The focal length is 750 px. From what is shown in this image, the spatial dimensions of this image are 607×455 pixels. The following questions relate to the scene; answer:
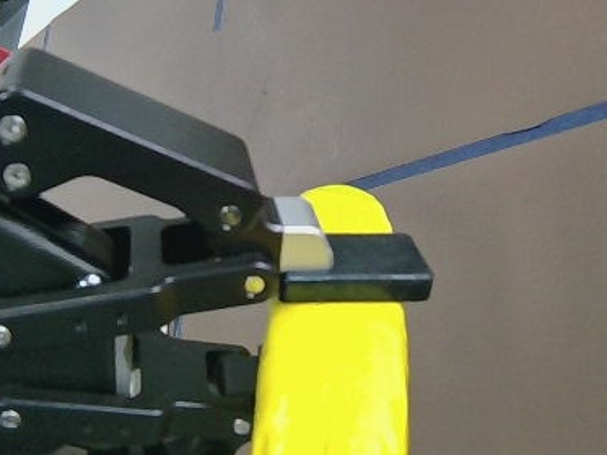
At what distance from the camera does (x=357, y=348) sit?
0.570 ft

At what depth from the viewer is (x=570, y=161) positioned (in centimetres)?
39.6

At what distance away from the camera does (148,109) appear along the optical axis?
167 millimetres

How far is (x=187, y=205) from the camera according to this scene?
16.4cm

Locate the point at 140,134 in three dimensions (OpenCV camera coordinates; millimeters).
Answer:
(-34, -19, 154)

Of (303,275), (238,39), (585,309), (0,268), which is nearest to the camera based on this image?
(0,268)

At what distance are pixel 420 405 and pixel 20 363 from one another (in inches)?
11.19

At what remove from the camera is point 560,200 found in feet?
1.291

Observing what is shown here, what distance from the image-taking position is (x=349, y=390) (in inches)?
6.58

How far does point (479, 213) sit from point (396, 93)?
11.7 centimetres

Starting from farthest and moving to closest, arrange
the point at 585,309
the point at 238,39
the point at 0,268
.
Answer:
the point at 238,39 → the point at 585,309 → the point at 0,268

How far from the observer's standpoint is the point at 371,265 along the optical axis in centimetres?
18.4

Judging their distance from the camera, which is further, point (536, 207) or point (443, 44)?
point (443, 44)

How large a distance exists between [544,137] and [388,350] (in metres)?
0.272

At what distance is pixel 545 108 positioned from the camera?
0.417 metres

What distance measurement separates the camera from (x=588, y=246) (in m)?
0.376

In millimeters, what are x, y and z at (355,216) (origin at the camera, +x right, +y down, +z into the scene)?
(14, -3, 201)

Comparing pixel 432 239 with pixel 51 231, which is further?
pixel 432 239

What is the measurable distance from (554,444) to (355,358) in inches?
8.76

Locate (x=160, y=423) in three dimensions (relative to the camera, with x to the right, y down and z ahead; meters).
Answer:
(-0.035, 0.048, 0.181)

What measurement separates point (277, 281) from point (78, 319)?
0.046m

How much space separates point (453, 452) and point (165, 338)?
23.0 cm

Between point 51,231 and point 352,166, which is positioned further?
point 352,166
